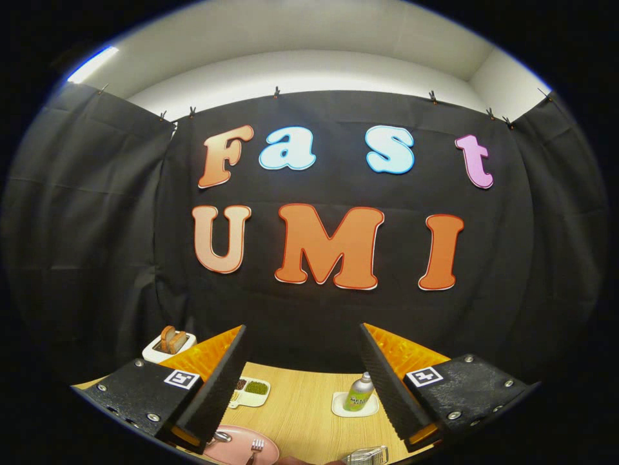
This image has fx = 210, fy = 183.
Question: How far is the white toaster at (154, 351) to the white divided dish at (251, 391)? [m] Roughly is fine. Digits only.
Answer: 0.32

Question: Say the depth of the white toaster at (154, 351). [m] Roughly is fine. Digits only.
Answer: 0.37

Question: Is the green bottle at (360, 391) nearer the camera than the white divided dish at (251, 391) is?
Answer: Yes.

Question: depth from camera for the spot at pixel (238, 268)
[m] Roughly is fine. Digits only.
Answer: 0.77

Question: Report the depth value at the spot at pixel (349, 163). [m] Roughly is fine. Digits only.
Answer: 0.70

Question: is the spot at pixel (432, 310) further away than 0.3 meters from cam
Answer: Yes.

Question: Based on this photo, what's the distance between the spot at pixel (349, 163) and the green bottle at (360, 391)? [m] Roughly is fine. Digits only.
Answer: 0.79

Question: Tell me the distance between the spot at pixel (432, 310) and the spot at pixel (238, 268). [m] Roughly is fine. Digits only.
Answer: 0.75

